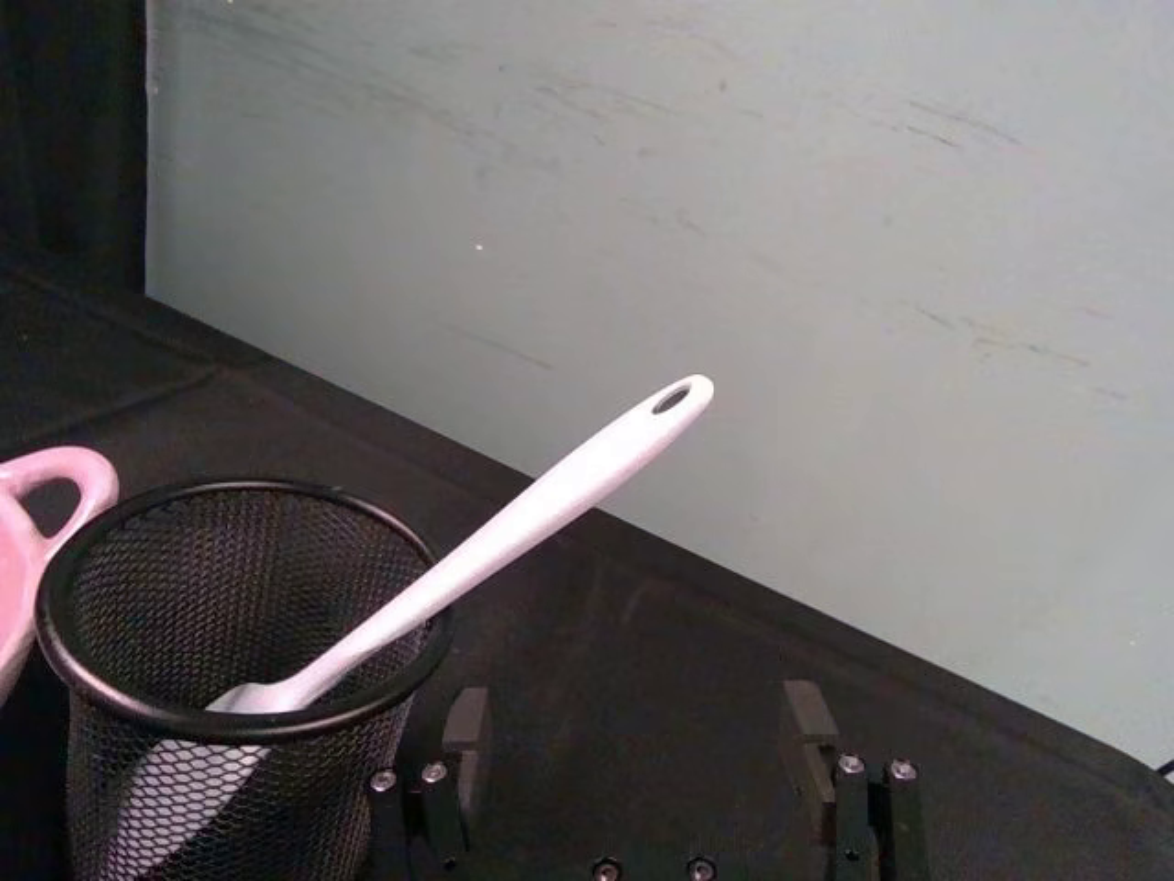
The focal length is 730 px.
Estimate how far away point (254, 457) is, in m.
0.379
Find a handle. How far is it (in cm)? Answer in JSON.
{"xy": [620, 448], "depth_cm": 16.7}
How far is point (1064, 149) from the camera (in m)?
0.559
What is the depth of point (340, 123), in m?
0.731
